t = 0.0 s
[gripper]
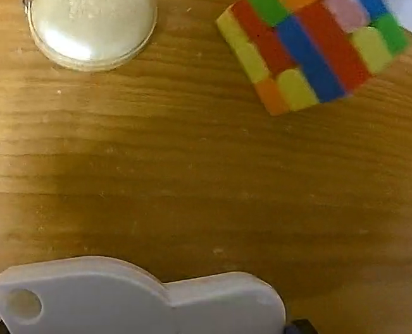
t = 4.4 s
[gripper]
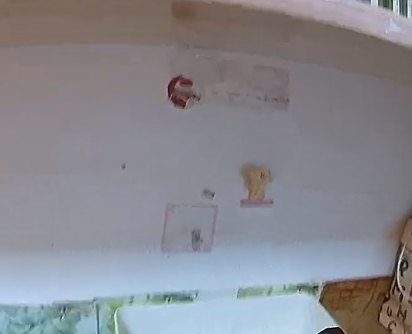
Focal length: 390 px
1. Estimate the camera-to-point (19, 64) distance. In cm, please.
It's roughly 40.5 centimeters from the lens.
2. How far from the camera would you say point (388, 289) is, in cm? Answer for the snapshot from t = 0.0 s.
Roughly 18.7 centimeters from the viewpoint.
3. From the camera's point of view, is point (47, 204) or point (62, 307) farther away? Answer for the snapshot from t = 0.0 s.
Point (47, 204) is further.
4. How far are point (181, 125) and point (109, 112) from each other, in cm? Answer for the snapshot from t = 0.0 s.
Around 2.9 centimeters, point to point.
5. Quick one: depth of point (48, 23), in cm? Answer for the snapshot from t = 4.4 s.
Estimated at 40.5 centimeters.
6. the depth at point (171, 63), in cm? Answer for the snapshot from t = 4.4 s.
46.0 centimeters.
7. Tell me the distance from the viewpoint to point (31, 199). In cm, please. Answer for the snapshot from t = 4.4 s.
Somewhere near 44.1 centimeters.
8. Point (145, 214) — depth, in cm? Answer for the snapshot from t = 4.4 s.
49.0 centimeters from the camera.
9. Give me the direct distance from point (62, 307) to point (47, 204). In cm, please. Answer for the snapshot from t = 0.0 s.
Best guess: 5.4 centimeters.
